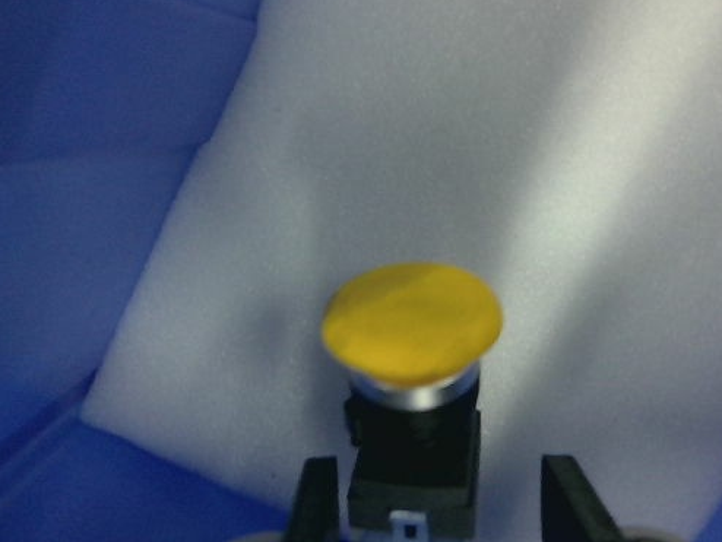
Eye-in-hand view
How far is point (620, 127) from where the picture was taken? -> around 170 millimetres
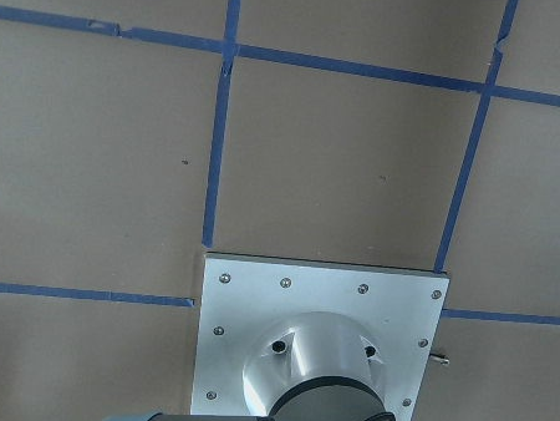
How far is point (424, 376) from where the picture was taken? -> around 635 millimetres
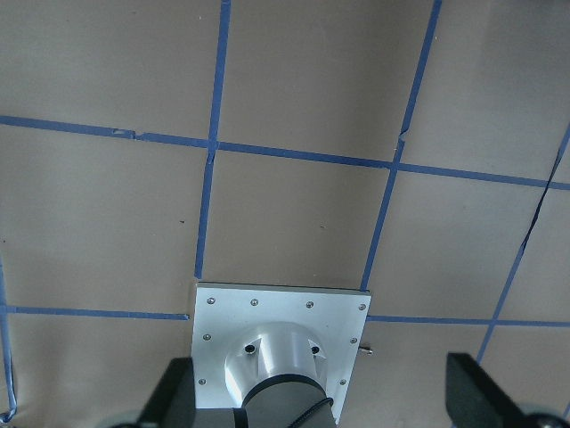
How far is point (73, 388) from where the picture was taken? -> around 589 millimetres
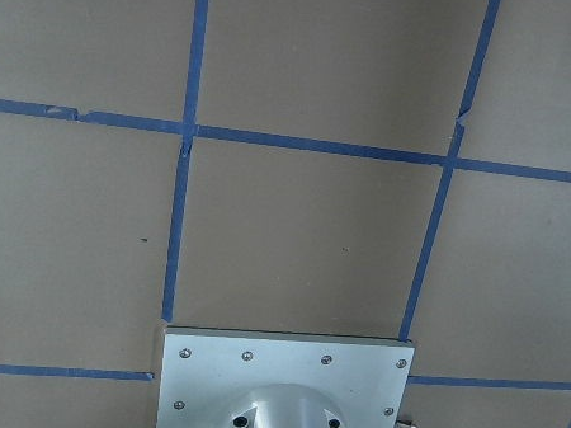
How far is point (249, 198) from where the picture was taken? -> around 521 millimetres
